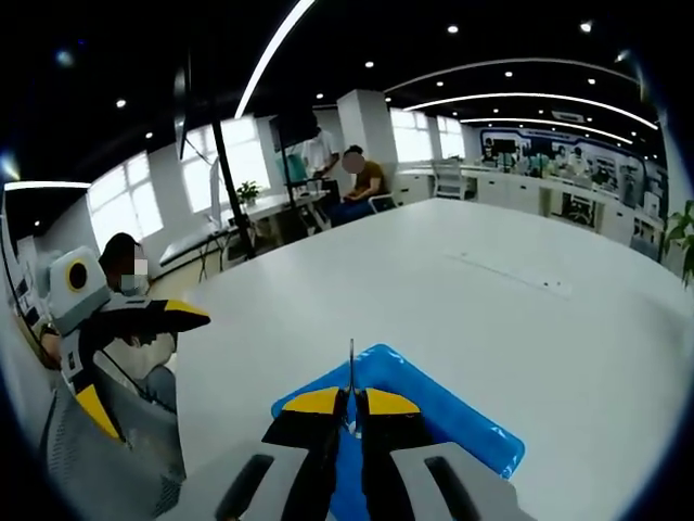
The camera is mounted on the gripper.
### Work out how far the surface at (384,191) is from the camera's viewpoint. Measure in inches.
Maybe 85.1in.

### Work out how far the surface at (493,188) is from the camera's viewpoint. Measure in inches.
Maybe 78.0in.

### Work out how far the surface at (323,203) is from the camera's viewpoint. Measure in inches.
Maybe 92.4in.

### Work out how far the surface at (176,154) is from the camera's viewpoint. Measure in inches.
Maybe 105.4in.

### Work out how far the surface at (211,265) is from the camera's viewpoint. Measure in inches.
Maybe 117.4in.

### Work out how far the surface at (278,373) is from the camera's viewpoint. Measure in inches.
Maybe 10.3in.

